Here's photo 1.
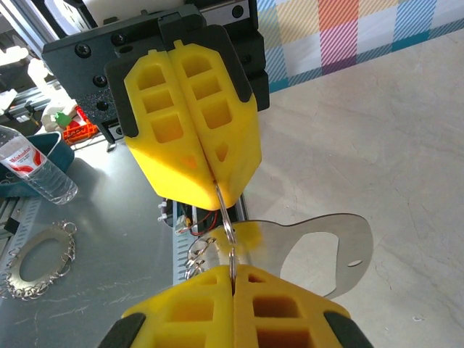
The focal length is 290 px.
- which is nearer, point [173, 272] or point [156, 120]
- The closer one is point [156, 120].
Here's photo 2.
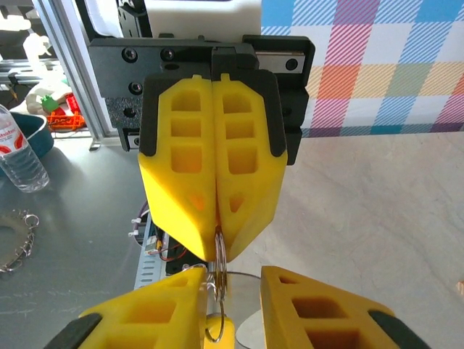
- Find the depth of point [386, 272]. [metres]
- It's roughly 0.465 m from the lens.
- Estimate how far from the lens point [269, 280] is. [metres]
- Its depth is about 0.079 m.
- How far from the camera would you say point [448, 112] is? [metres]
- Point [448, 112] sits about 0.765 m away.
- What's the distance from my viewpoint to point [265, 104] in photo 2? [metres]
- Its depth is about 0.106 m.
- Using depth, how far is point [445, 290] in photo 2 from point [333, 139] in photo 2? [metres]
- I'd say 0.396 m.
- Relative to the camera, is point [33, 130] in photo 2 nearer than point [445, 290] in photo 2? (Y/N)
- N
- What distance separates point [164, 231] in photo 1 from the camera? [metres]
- It's about 0.507 m away.
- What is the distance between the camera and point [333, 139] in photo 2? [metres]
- Depth: 0.721 m.
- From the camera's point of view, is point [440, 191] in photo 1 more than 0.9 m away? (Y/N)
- N
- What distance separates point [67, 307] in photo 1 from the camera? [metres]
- I'd say 0.462 m.
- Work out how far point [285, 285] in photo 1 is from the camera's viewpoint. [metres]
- 0.076 m from the camera.
